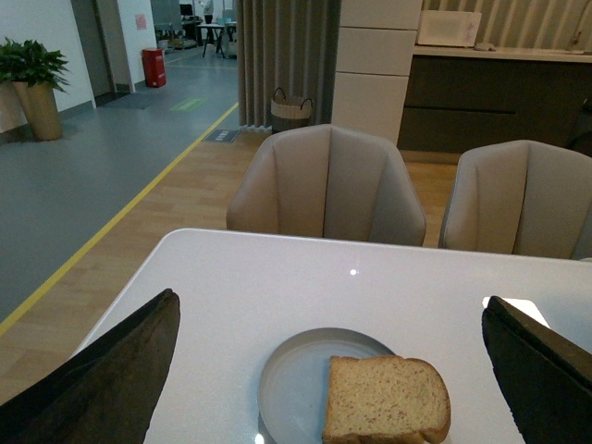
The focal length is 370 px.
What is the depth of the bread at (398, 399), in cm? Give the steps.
Physical size ≈ 13.8 cm
Endpoints: (327, 399), (449, 399)
Size in pixels = 449 − 327 = 122 px
Distance from the camera = focal length × physical size ÷ size in pixels = 370 × 13.8 ÷ 122 = 41.9 cm
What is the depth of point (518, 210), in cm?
92.0
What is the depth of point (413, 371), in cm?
45.4
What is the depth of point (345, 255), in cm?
76.7
